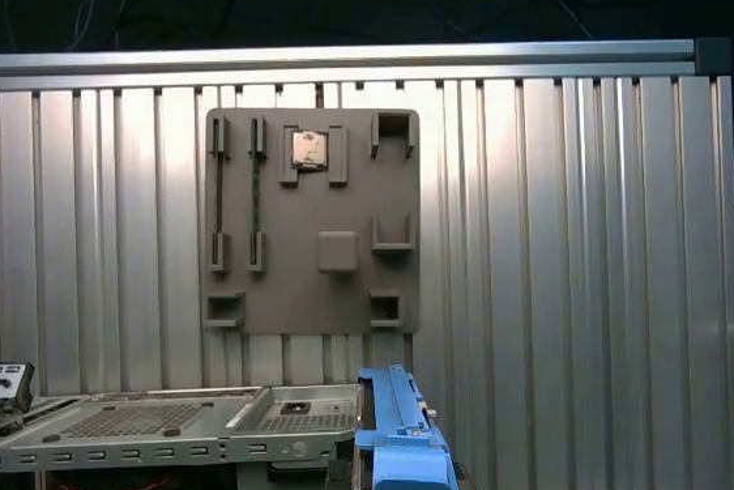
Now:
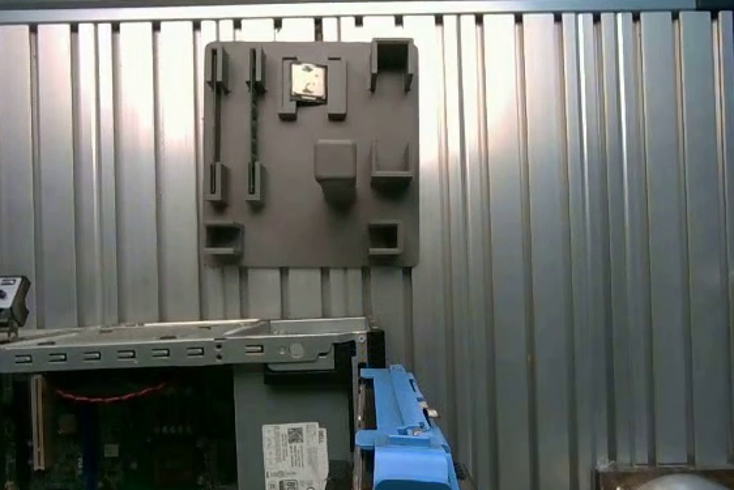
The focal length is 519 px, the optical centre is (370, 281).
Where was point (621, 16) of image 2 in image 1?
[620, 80]
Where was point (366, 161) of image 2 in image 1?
[367, 228]
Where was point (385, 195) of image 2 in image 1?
[387, 263]
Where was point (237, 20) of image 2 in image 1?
[238, 85]
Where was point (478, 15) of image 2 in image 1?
[479, 79]
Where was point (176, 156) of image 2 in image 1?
[178, 220]
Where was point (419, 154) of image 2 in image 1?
[420, 225]
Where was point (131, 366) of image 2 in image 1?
[135, 465]
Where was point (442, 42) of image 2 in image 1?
[442, 105]
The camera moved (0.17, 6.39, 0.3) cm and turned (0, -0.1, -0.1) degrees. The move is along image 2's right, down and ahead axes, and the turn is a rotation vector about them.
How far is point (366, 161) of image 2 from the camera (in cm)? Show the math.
Match in image 1: (367, 228)
Lens distortion: small
With the camera's turn undone = (367, 228) rotated by (0, 0.1, 0.1) degrees = (368, 228)
Shift in y = 228 − 161 = 67 px
Pixels from centre = 228 − 281 = -53 px
Depth = (focal length × move down − pixels from centre × move ahead) ÷ shift = (519 × 6.39 − (-53) × 0.3) ÷ 67 = (3316.41 − (-15.9)) ÷ 67 = 3332.31 ÷ 67 = 49.7 cm
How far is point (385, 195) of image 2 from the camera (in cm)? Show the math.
Match in image 1: (387, 263)
Lens distortion: small
With the camera's turn undone = (387, 263) rotated by (0, 0.1, 0.1) degrees = (388, 263)
Shift in y = 263 − 195 = 68 px
Pixels from centre = 263 − 281 = -18 px
Depth = (focal length × move down − pixels from centre × move ahead) ÷ shift = (519 × 6.39 − (-18) × 0.3) ÷ 68 = (3316.41 − (-5.4)) ÷ 68 = 3321.81 ÷ 68 = 48.9 cm
